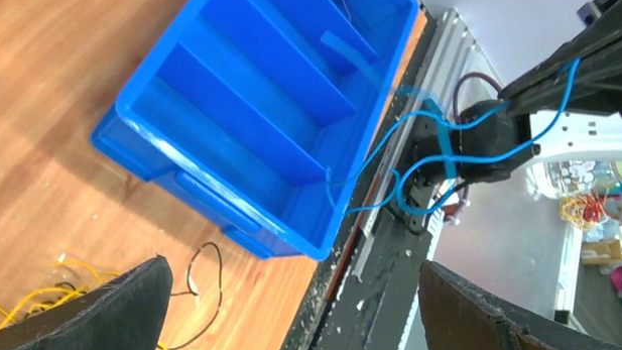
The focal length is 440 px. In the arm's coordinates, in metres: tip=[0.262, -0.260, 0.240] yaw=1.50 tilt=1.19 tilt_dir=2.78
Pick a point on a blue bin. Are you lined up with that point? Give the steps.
Blue bin: pixel (245, 112)
Spot straight below the gripper: (112, 289)
Gap right in the image ≈ 0.083 m
Gap up in the image ≈ 0.151 m
Image right, in the arm's axes = (cos(yaw), sin(yaw)) = (cos(1.50), sin(1.50)) = (0.071, 0.997)
Image up, in the arm's axes = (-sin(yaw), cos(yaw)) = (-0.997, 0.071)
Move = gap right × image right + gap up × image up = 0.083 × (0.071, 0.997) + 0.151 × (-0.997, 0.071) = (-0.145, 0.093) m
Goal = tip + move = (0.262, -0.260) + (-0.145, 0.093) = (0.117, -0.167) m
Distance to move = √((-0.145)² + 0.093²) = 0.172 m
Lined up (within 0.02 m)? 0.172 ≥ 0.02, so no
